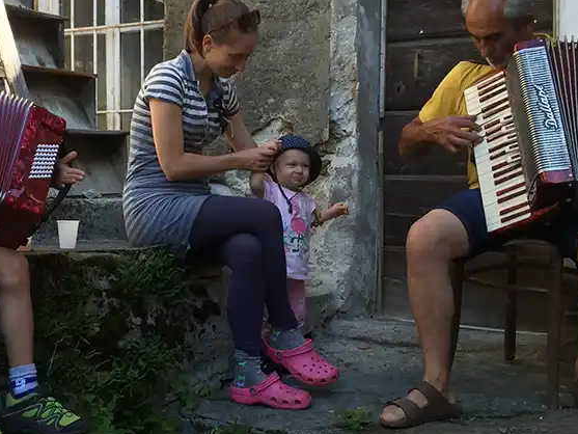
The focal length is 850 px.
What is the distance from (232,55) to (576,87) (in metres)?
1.05

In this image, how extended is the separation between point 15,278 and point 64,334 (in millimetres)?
295

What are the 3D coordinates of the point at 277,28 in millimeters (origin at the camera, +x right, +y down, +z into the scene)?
(-55, -926, 4119)

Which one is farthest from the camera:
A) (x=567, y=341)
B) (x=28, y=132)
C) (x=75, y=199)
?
(x=75, y=199)

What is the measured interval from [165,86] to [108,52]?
2.50 m

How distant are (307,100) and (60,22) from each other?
162 cm

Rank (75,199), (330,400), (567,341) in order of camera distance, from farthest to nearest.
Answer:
(75,199) → (567,341) → (330,400)

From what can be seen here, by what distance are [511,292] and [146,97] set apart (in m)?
1.45

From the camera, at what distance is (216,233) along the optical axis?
8.95ft

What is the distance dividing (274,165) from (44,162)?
3.49ft

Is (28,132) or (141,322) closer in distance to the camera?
(28,132)

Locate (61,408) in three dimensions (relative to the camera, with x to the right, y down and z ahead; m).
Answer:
(-0.61, 0.51, 2.25)

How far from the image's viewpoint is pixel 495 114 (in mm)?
2548

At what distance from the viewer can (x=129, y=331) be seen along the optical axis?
8.97 ft

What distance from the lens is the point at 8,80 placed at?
4193 millimetres

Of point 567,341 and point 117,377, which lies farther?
point 567,341

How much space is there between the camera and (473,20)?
2.69 m

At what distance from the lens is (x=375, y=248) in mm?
4127

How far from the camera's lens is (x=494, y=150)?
2545mm

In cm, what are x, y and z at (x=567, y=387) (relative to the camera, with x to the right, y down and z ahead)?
(90, 55, 290)

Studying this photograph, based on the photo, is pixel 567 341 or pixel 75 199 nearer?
pixel 567 341

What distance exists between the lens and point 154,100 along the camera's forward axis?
8.83ft

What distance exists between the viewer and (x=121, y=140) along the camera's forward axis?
4.58 metres
